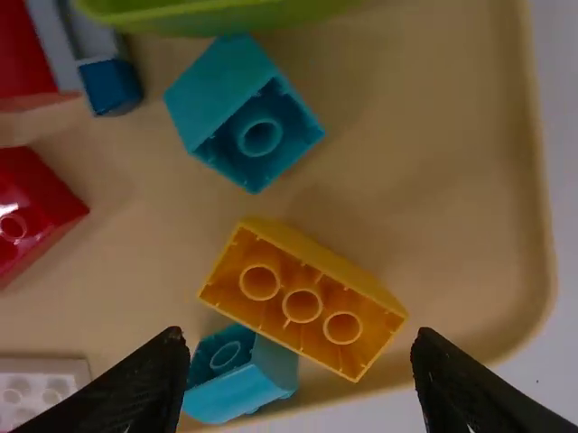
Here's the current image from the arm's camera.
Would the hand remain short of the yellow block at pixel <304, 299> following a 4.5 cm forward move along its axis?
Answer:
Nope
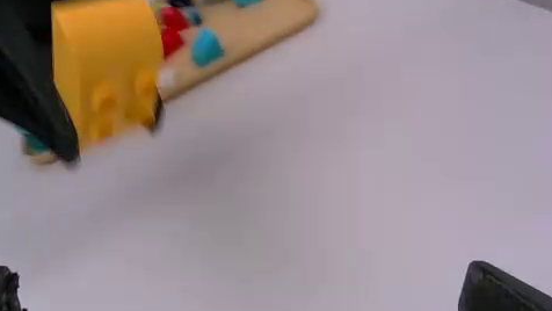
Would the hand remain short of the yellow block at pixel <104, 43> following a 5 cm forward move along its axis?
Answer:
Yep
